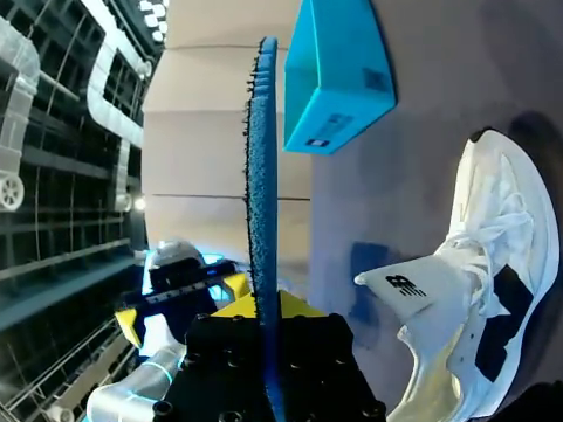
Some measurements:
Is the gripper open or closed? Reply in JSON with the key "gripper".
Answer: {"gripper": "closed"}
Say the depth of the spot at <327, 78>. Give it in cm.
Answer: About 33.6 cm.
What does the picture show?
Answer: A gripper holds a thin blue strip with a dark edge above a table with a white shoe and a bright blue box, with another robot arm in the background.
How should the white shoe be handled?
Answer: Grip it gently by a firm part and avoid pulling on the laces.
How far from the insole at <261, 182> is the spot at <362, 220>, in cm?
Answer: Roughly 47.4 cm in a straight line.
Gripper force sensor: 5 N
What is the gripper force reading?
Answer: The gripper force sensor reads 5 N.
